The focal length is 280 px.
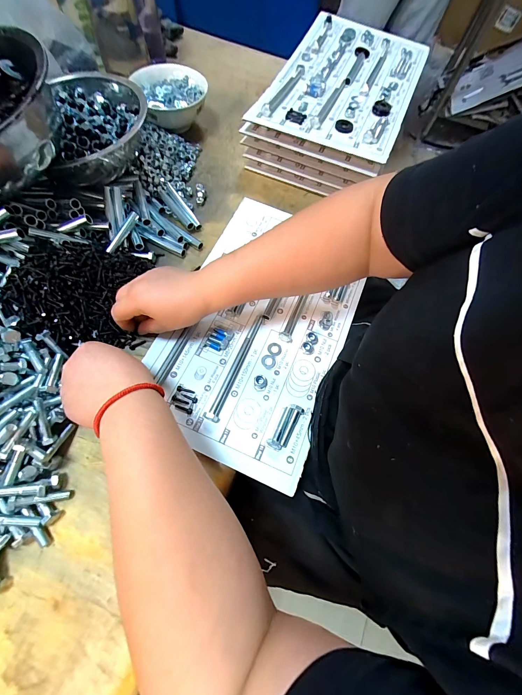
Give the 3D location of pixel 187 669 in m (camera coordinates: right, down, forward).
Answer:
(-0.039, 0.169, 0.146)

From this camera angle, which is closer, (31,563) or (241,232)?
(31,563)

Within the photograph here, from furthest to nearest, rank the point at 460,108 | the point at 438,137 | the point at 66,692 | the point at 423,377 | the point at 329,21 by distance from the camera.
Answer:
the point at 438,137 > the point at 460,108 > the point at 329,21 > the point at 66,692 > the point at 423,377

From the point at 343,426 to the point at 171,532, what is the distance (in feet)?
0.48

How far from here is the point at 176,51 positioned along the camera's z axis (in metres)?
0.66

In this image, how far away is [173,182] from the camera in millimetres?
472

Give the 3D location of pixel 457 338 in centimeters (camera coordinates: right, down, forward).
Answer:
(11.5, -0.5, 16.3)

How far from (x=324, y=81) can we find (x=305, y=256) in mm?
442

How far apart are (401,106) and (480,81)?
168.6 cm

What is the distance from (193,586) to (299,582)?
0.27m

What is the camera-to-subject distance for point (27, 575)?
28.1cm

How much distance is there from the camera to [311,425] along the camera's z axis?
1.136 ft

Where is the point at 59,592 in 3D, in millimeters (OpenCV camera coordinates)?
(-200, 243, 277)

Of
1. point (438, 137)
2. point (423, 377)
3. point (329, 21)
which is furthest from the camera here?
point (438, 137)

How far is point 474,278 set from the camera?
0.17m

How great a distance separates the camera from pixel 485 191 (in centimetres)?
18.4

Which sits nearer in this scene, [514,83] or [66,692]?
[66,692]

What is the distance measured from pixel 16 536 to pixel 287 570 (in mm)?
305

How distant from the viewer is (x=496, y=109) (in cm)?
151.1

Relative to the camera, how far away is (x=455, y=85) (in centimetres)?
153.2

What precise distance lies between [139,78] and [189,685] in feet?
2.62

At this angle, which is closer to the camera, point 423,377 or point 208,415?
point 423,377

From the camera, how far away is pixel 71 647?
262 millimetres
